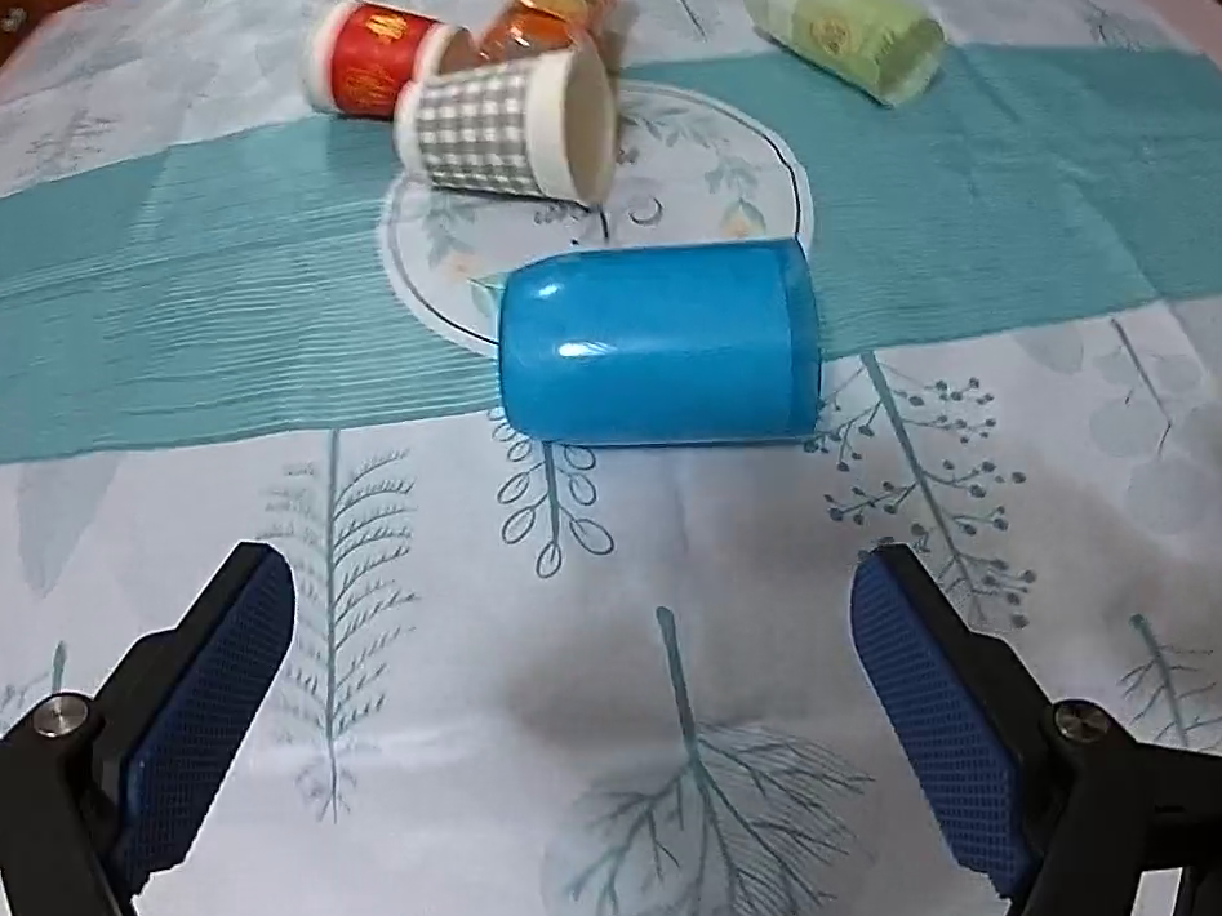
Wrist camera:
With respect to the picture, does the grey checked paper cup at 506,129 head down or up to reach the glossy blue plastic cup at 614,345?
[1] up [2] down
2
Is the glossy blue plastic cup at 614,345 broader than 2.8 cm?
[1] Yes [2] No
1
